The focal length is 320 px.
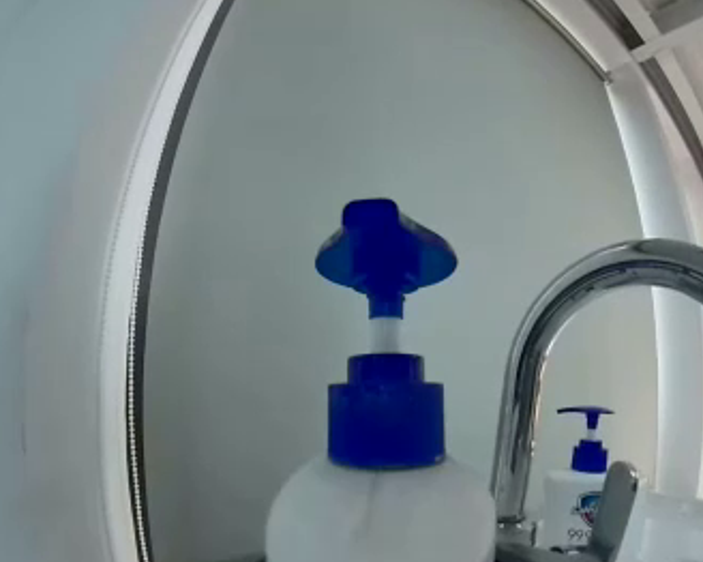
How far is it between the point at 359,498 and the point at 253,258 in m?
0.323

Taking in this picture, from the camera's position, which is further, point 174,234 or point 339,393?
point 174,234

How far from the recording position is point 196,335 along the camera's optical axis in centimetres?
30.2

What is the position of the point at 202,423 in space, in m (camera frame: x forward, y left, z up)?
(0.276, 0.146, -0.127)

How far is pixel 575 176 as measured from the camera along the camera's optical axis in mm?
695

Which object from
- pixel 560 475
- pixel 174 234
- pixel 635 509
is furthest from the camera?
pixel 174 234

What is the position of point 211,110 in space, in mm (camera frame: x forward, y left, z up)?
(389, 168, 213)

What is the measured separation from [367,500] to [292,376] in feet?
0.941

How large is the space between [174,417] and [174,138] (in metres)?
0.302

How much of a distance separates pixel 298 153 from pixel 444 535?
437 millimetres

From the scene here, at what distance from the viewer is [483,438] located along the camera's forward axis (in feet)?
1.328

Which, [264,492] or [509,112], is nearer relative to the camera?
[264,492]

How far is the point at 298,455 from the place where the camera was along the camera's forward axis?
30.0cm

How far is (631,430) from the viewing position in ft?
1.726

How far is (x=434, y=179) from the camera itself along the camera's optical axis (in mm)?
523

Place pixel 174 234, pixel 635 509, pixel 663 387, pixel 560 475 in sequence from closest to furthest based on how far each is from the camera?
pixel 635 509
pixel 560 475
pixel 174 234
pixel 663 387

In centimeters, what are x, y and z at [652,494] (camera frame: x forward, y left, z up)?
(34.1, -53.8, -33.3)

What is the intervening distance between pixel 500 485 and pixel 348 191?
382mm

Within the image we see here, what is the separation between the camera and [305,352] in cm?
34.4

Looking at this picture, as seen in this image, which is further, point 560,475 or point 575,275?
point 560,475

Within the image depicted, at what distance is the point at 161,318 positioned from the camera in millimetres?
292

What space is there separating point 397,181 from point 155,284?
34.3cm

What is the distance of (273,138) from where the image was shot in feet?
1.355
